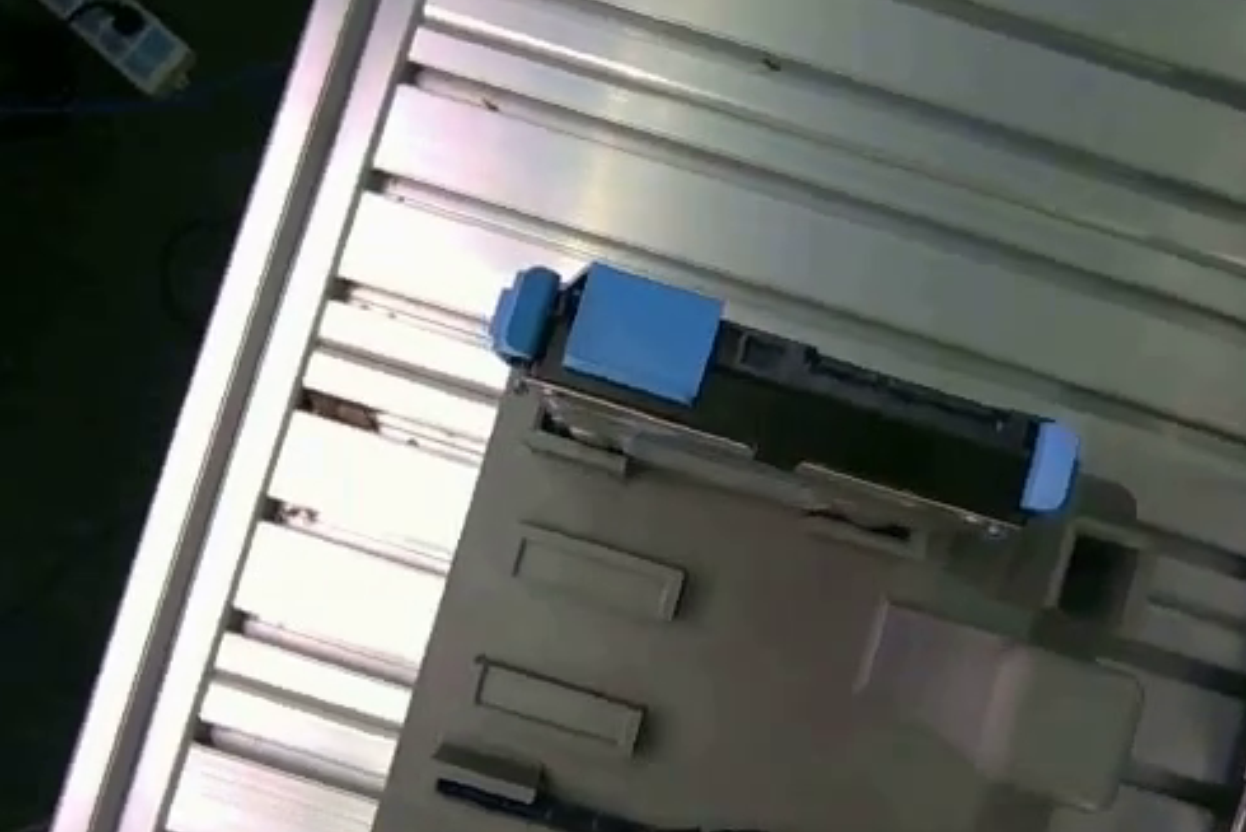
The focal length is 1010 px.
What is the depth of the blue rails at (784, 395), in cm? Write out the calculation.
Physical span ≈ 2.3 cm
Endpoints: (763, 461), (802, 345)
Apparent span = √((802 - 763)² + (461 - 345)²) = 122 px
Distance from the camera = focal length · physical span / apparent span = 1010 · 2.3 / 122 = 19.0 cm
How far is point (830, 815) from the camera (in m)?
0.336
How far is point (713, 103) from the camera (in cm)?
35.3
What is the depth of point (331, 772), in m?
0.345
